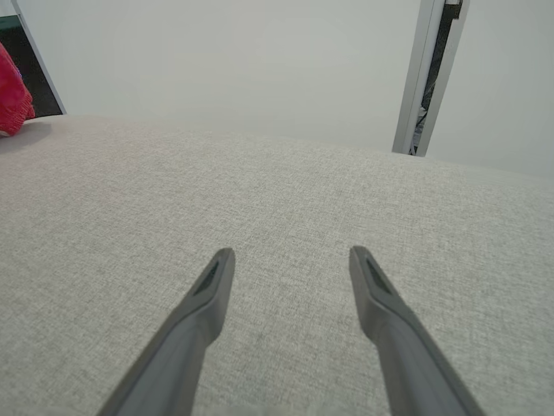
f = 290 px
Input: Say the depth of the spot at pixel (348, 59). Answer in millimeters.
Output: roughly 470 millimeters
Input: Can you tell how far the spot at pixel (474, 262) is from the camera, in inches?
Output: roughly 6.2 inches
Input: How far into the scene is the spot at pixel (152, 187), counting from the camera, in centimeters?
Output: roughly 23.2 centimeters
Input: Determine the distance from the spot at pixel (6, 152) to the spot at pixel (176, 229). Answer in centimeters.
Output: roughly 30.6 centimeters
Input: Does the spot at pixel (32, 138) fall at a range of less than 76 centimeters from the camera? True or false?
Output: true
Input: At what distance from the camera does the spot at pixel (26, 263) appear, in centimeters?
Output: roughly 17.0 centimeters
